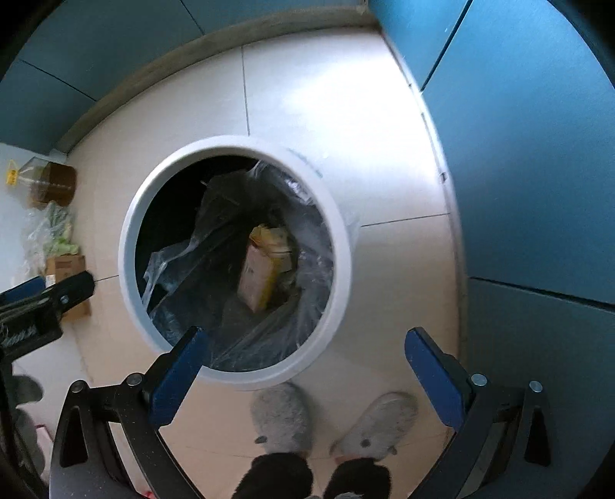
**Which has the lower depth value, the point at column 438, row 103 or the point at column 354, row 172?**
the point at column 438, row 103

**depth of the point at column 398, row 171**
approx. 17.0 inches

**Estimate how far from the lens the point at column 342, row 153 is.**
approx. 17.4 inches

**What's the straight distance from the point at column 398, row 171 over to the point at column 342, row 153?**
approx. 4.7 inches

